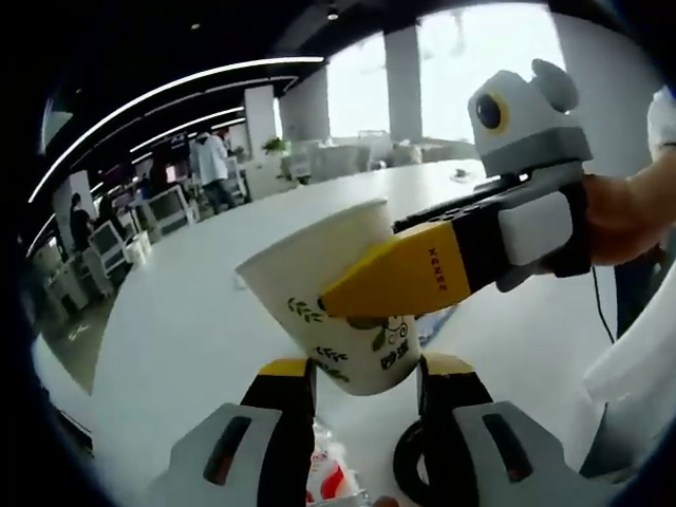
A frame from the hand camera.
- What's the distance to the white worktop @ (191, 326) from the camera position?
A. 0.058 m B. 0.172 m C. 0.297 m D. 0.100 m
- C
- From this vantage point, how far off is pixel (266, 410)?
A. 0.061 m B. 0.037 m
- A
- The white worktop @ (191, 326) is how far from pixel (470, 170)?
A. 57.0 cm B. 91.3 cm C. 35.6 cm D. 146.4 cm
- D
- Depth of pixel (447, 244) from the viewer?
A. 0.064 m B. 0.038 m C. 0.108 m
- A
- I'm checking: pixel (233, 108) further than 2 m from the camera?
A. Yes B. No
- A
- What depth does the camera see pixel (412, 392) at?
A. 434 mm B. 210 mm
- B
